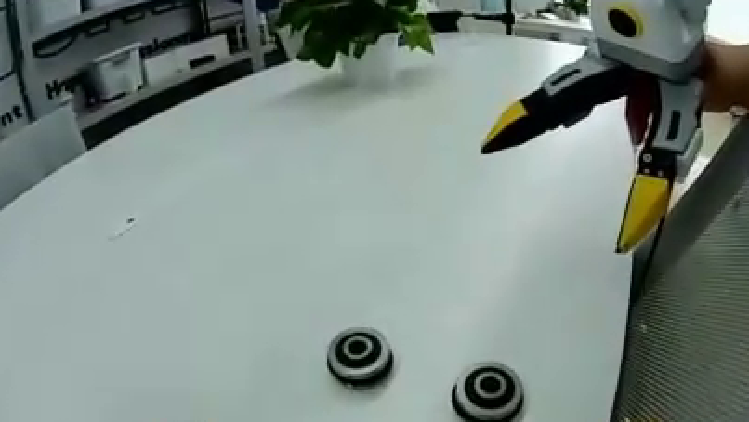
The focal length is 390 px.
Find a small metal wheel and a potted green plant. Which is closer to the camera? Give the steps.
Small metal wheel: pixel (359, 350), depth ≈ 25.7 cm
Potted green plant: pixel (355, 15), depth ≈ 74.0 cm
Depths: 25.7 < 74.0
Closer to the camera: small metal wheel
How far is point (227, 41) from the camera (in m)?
2.254
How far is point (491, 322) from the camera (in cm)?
29.5
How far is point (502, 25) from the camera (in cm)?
195.5
